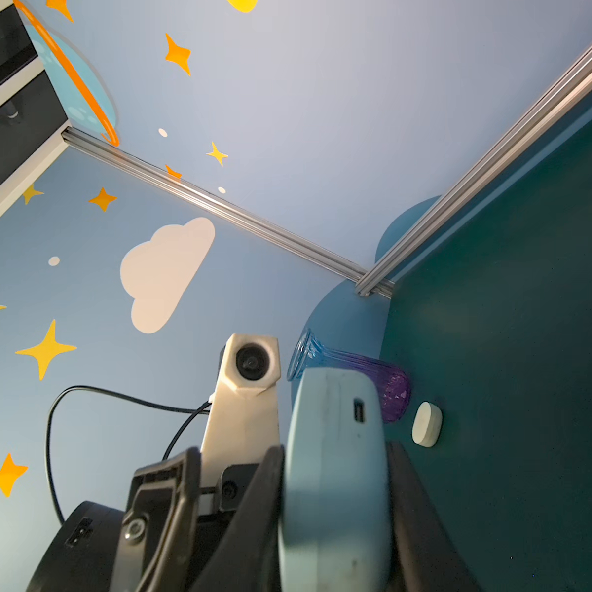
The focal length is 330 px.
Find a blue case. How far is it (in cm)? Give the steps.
Position in the image: (337, 516)
Endpoints: (283, 480), (387, 480)
Apparent span = 387 - 283 = 104 px
Actual span ≈ 2.4 cm
Distance = focal length * actual span / apparent span = 330 * 2.4 / 104 = 7.6 cm
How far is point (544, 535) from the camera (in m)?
0.300
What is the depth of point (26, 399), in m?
0.646
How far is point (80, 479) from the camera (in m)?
0.624
